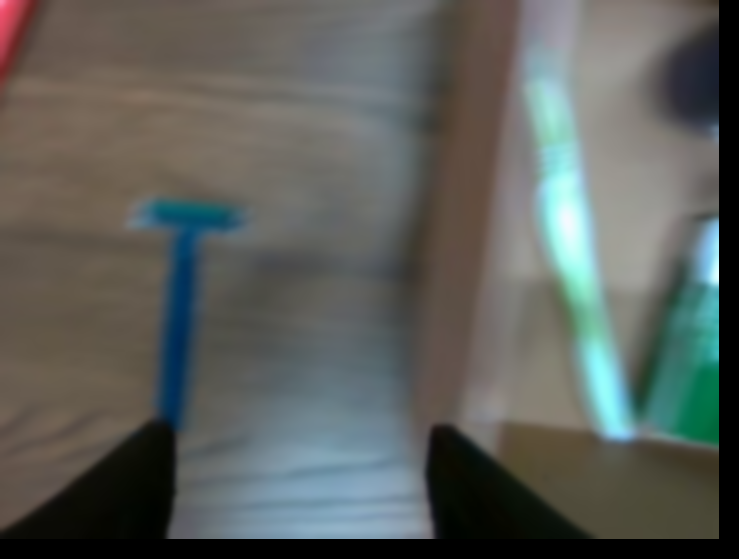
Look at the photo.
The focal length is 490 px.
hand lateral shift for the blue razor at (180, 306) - 58 millimetres left
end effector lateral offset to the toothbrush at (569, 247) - 112 millimetres right
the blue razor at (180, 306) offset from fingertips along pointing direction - 124 millimetres
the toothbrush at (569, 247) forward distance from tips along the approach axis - 117 millimetres
